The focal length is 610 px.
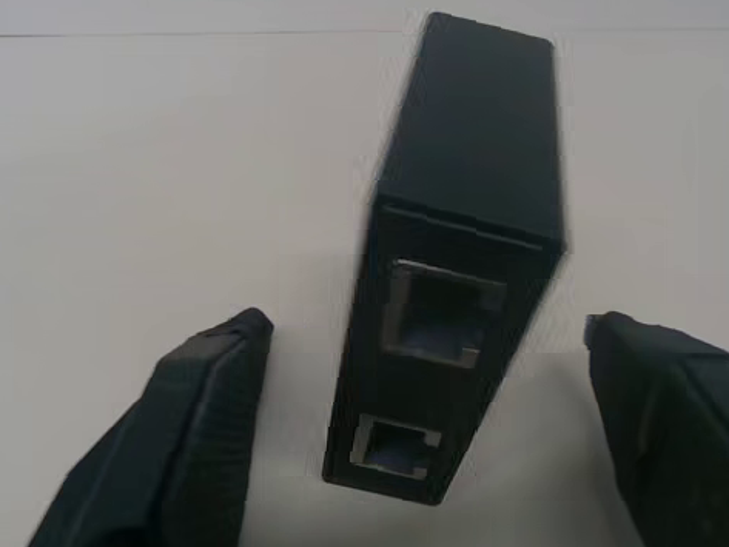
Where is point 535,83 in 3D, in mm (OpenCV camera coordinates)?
(23, -26, 81)

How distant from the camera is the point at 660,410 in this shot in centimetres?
7.2

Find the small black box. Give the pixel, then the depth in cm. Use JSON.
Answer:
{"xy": [464, 242], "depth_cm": 6.1}

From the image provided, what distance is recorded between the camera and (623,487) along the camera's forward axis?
0.268 feet

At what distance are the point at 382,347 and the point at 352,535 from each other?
34mm

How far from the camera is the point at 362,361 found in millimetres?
70

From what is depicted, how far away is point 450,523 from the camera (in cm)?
8.8

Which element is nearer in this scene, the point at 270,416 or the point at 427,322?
the point at 427,322

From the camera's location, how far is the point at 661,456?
0.234ft

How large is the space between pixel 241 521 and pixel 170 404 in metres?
0.026

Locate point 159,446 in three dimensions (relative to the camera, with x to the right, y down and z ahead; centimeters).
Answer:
(-2.1, 1.8, 6.2)

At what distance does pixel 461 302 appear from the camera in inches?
2.58

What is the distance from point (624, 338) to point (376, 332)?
1.49 inches

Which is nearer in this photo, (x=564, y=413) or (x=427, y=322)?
(x=427, y=322)

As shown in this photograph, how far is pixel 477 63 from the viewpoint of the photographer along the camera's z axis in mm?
83

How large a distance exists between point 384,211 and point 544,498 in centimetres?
5.5

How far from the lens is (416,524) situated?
0.289 feet
